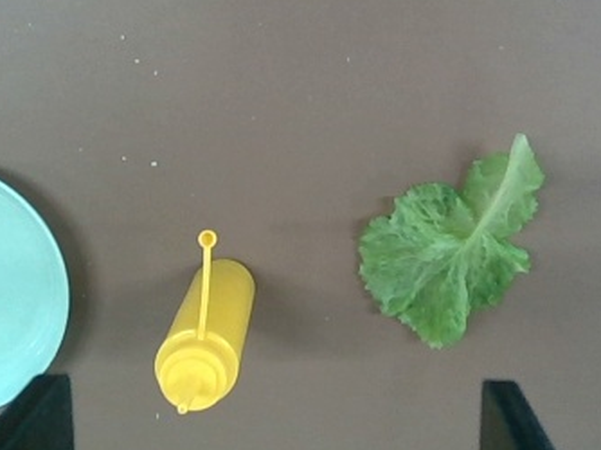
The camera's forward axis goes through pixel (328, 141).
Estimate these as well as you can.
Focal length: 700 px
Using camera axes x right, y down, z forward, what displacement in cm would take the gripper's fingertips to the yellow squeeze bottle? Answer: (-6.1, 6.1, 22.3)
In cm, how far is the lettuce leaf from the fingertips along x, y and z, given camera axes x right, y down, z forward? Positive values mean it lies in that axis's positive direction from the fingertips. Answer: (9.6, 2.9, 35.8)
